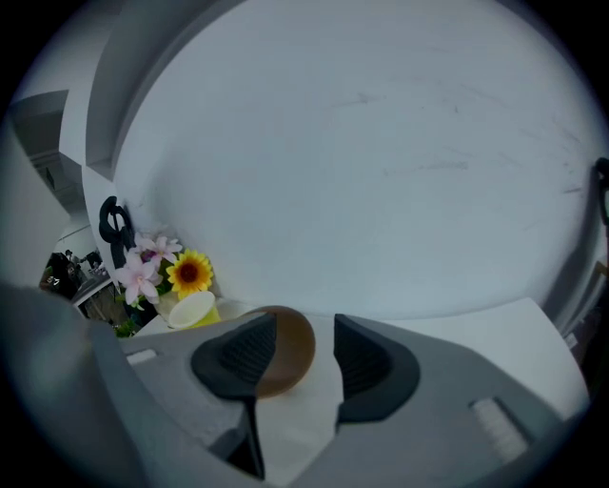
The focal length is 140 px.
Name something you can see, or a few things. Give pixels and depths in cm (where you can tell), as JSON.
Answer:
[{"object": "yellow cup", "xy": [192, 310], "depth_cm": 17.5}, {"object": "brown bowl", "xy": [287, 350]}]

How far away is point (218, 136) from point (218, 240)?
6.27 inches

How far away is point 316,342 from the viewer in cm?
16.8

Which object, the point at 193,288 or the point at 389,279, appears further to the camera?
the point at 193,288

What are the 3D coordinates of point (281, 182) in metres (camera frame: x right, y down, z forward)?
(-0.028, -0.068, 0.152)

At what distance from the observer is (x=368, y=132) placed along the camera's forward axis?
108 mm

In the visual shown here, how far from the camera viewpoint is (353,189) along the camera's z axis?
13.4 cm

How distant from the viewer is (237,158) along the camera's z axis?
154 mm

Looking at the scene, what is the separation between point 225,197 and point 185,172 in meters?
0.108

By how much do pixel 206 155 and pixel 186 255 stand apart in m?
0.173

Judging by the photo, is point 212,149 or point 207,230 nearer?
point 212,149

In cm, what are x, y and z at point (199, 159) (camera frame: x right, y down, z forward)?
(-16.2, -12.7, 17.0)

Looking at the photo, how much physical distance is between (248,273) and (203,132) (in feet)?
0.756

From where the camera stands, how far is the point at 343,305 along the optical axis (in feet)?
0.635

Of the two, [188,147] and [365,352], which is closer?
[365,352]

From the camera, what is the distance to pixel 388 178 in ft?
0.393

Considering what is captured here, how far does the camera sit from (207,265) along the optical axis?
0.256m

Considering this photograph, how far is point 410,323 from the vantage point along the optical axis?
0.157 m
